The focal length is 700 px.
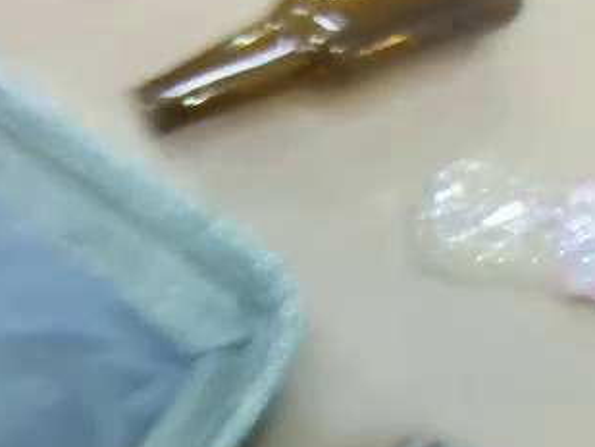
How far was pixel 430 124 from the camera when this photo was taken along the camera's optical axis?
0.35 metres

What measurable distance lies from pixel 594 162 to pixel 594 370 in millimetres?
109

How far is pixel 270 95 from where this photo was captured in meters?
0.32

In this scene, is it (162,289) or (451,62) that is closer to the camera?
(162,289)

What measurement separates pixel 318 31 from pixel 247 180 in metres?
0.08

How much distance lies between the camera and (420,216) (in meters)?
0.34

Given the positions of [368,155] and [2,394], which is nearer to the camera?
[2,394]

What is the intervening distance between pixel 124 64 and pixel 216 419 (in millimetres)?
185

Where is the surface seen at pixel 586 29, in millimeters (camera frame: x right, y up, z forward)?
(169, 116, 375)

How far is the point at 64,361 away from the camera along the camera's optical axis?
0.979ft

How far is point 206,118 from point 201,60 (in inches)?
1.05

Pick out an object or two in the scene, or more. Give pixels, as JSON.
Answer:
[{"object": "clear bottle", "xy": [572, 236]}]

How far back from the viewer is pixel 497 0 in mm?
324

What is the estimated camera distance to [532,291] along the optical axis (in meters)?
0.33

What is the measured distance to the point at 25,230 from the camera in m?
0.31

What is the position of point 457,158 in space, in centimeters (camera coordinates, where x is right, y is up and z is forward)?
(8.1, 3.4, 34.6)

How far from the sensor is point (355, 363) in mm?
318
